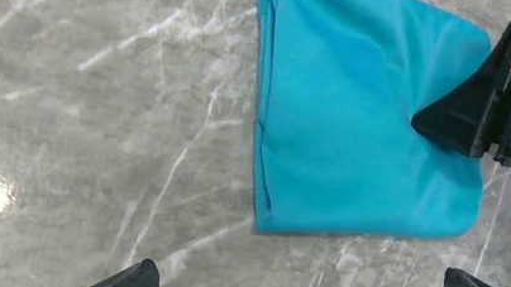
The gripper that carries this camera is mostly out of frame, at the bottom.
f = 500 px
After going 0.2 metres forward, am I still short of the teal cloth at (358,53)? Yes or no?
yes
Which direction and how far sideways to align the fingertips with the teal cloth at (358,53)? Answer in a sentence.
For the fingers to line up with the teal cloth at (358,53), the hand should shift 0.035 metres to the right.
